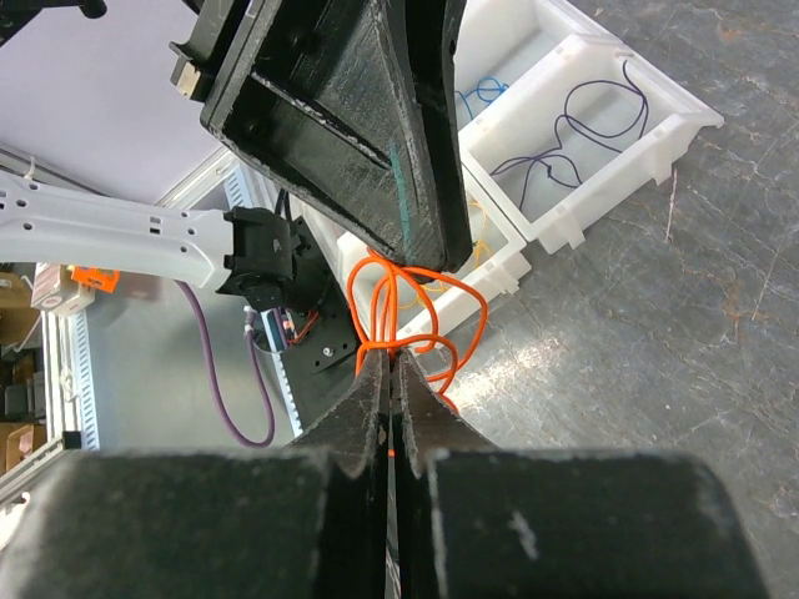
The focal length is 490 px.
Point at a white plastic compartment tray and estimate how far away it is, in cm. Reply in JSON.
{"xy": [514, 127], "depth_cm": 44.5}
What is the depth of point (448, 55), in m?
0.17
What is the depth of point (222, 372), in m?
0.62
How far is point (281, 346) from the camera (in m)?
0.59
